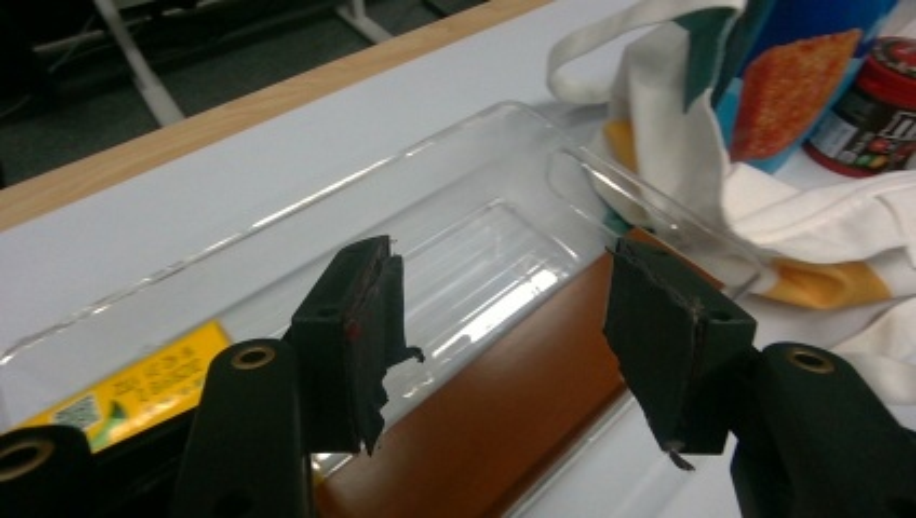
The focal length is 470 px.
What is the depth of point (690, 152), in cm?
23.7
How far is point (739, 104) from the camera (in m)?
0.278
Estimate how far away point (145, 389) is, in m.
0.121
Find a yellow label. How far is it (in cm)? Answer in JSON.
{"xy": [141, 383], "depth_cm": 12.2}
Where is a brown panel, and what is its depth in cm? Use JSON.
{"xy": [508, 411], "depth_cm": 17.2}
